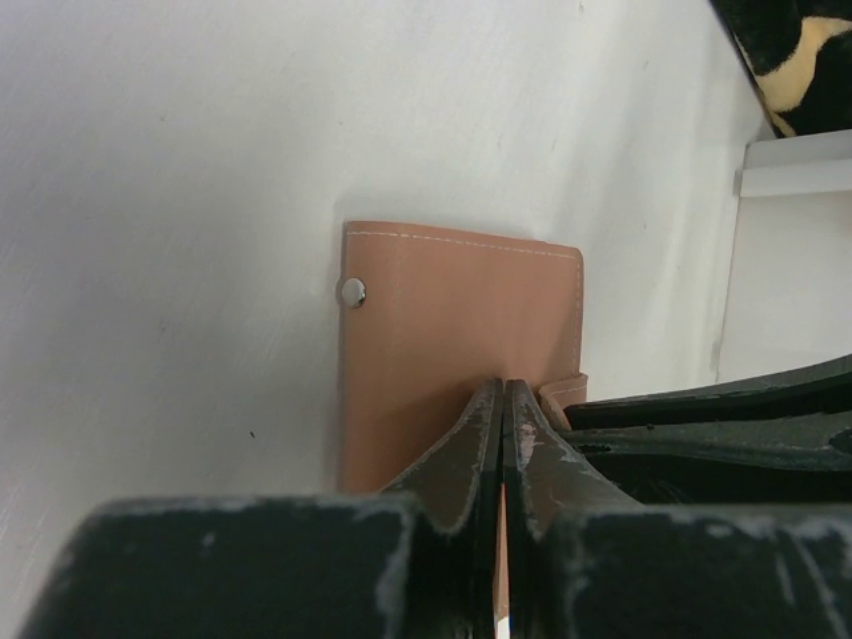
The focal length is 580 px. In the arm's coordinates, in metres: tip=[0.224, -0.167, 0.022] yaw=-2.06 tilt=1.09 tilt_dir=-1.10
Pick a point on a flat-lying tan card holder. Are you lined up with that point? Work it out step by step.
Flat-lying tan card holder: at (465, 318)
Where the gripper would land, going straight down: (503, 393)
Gap right in the image ~ -0.009 m
Gap up in the image ~ 0.020 m
Image right, in the arm's axes = (cos(yaw), sin(yaw)) = (cos(-2.06), sin(-2.06)) = (-0.470, -0.883)
Image up, in the arm's axes = (-sin(yaw), cos(yaw)) = (0.883, -0.470)
Move = gap right * image right + gap up * image up = -0.009 * (-0.470, -0.883) + 0.020 * (0.883, -0.470) = (0.022, -0.001) m
Target = tip + move = (0.224, -0.167) + (0.022, -0.001) = (0.246, -0.168) m
Distance to move = sqrt(0.022**2 + (-0.001)**2) = 0.022 m
Lined up (within 0.02 m)? 0.022 >= 0.02, so no
